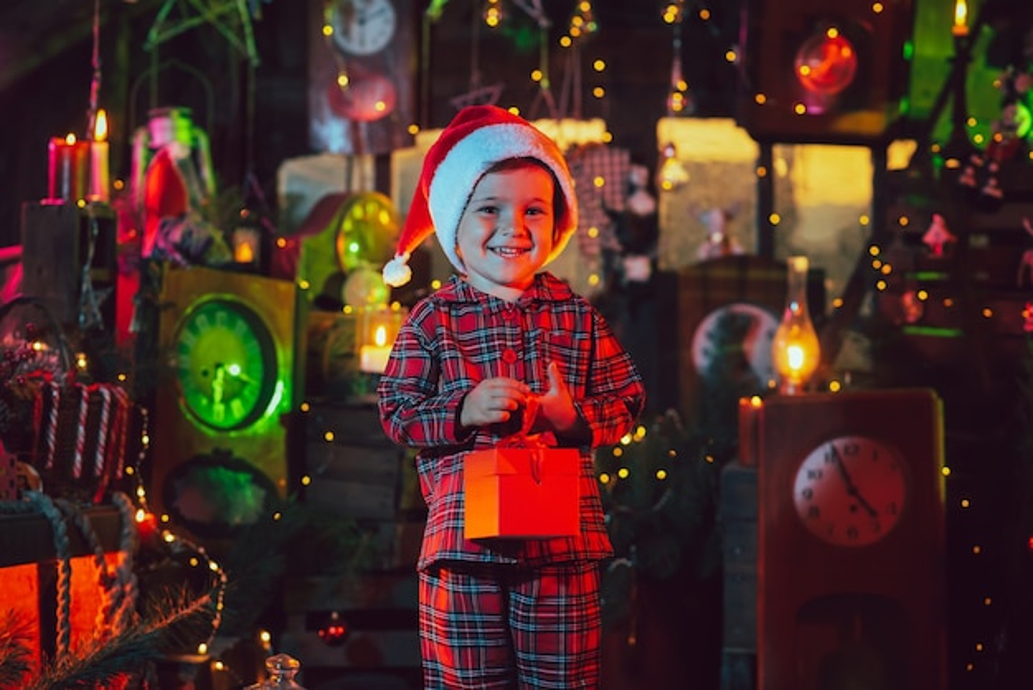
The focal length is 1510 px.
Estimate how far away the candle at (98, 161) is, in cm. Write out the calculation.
Edges: (99, 109), (98, 201)
Physical size ≈ 26.9 cm
Size in the image = sqrt((99 - 98)^2 + (201 - 109)^2) = 92 px
Distance from the camera = focal length * physical size / size in the image = 1510 * 26.9 / 92 = 441.5 cm
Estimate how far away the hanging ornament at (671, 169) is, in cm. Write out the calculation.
Edges: (671, 141), (671, 190)
Physical size ≈ 20.4 cm
Size in the image = 190 - 141 = 49 px
Distance from the camera = focal length * physical size / size in the image = 1510 * 20.4 / 49 = 628.7 cm
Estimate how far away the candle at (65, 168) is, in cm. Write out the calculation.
Edges: (70, 133), (69, 202)
Physical size ≈ 19.4 cm
Size in the image = sqrt((70 - 69)^2 + (202 - 133)^2) = 69 px
Distance from the camera = focal length * physical size / size in the image = 1510 * 19.4 / 69 = 424.6 cm
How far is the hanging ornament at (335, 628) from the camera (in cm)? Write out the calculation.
Edges: (343, 619), (324, 643)
Physical size ≈ 9.6 cm
Size in the image = sqrt((343 - 324)^2 + (643 - 619)^2) = 31 px
Distance from the camera = focal length * physical size / size in the image = 1510 * 9.6 / 31 = 467.6 cm
